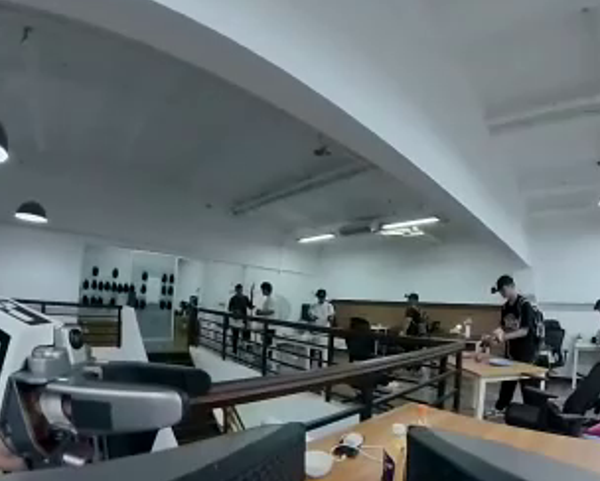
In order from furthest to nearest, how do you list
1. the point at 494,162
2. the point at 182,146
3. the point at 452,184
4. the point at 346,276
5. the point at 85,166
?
the point at 346,276 > the point at 85,166 > the point at 182,146 > the point at 494,162 > the point at 452,184

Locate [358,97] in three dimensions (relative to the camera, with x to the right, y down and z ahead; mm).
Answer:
(278, -742, 1476)

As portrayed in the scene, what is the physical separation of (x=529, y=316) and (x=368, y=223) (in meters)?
4.190

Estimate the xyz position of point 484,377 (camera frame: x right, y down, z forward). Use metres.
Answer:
(1.534, 1.133, 2.026)

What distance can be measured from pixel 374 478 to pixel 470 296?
5987 millimetres

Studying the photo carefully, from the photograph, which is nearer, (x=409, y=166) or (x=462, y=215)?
(x=409, y=166)

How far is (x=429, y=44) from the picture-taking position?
2.261 metres

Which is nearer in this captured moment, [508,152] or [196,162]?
[508,152]

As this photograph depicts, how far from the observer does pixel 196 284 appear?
713.5 centimetres

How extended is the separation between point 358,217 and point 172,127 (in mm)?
4419

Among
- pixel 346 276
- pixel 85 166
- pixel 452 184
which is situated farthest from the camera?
pixel 346 276

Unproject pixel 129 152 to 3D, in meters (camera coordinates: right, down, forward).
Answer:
(-3.015, -1.586, 5.084)

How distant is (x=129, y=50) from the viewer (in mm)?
2764

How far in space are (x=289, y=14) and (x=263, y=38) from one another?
254 millimetres

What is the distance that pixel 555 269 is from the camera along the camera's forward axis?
4409 millimetres

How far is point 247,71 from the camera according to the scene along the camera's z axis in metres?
1.209

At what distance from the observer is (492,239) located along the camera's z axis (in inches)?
123.89

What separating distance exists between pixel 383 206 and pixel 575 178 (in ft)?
12.012

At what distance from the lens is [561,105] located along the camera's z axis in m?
2.403

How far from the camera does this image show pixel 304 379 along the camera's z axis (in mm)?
1107

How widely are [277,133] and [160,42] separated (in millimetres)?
3286

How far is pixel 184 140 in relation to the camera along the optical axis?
466.1 centimetres

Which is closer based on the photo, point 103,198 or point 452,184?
point 452,184
